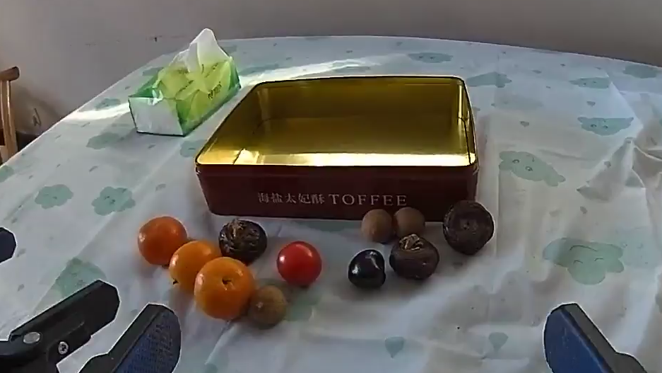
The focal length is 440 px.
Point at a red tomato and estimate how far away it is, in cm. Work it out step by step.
Location: (300, 264)
Edges: (299, 241), (299, 287)
Apparent span = 287 - 241 = 46 px
Physical span ~ 3.1 cm
Depth = focal length * physical span / apparent span = 440 * 3.1 / 46 = 29.7 cm
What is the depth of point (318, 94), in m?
0.49
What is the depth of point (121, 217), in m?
0.38
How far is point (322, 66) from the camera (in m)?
0.65
